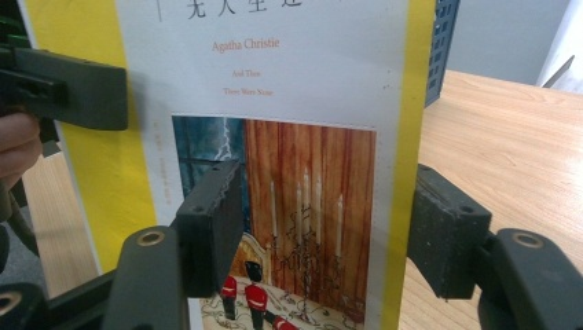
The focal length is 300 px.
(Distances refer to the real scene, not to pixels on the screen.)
(1) Between pixel [63, 112] and pixel [410, 202], what's the distance?
Solution: around 0.120 m
(2) Distance of pixel [63, 112] from the lens?
Solution: around 0.106 m
(3) I need to know: is pixel [411, 244] nearer the camera than pixel [520, 113] is? True or false?
Solution: true
(4) Give me the depth of pixel [410, 202].
Solution: around 0.080 m
(5) What's the camera's distance to pixel [451, 292]?
Solution: around 0.071 m
(6) For this image, determine the depth of pixel [354, 217].
Solution: around 0.085 m
